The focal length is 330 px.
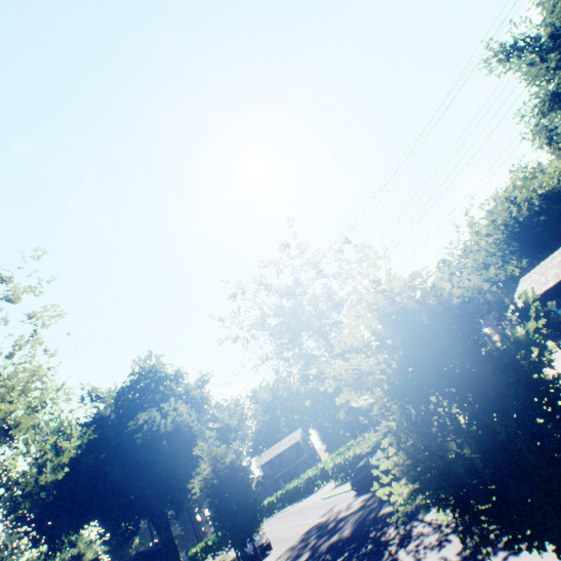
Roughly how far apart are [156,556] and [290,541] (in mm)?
55699

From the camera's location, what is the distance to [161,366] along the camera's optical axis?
5044 cm

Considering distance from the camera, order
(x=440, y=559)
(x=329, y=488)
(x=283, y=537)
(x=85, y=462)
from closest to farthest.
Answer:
1. (x=440, y=559)
2. (x=283, y=537)
3. (x=85, y=462)
4. (x=329, y=488)

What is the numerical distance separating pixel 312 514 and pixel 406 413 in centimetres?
3177

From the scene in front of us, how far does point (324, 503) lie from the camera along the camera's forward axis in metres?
31.0

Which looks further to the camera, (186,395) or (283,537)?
(186,395)

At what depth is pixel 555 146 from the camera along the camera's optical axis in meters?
51.7

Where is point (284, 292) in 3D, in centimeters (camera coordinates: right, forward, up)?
(48, 3074, -109)

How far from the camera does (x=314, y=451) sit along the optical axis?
77.0 m

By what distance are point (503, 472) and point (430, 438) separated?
761 mm

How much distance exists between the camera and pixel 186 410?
138ft

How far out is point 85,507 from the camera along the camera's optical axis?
34244 mm

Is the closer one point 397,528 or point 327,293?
point 397,528

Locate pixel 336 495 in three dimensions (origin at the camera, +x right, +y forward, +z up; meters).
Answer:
(5.28, 30.43, -19.71)

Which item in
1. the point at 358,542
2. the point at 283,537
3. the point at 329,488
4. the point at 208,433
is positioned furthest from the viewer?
the point at 208,433

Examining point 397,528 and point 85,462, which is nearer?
point 397,528

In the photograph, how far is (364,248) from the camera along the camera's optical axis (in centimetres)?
431

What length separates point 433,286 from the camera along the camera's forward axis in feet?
13.9

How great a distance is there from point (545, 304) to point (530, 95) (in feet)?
103

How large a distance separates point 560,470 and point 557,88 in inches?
2123

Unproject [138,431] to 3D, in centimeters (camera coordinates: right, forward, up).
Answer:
(-1657, 4009, -1772)

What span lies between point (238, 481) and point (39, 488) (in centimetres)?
1881

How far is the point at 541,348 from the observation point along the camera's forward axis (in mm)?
3269
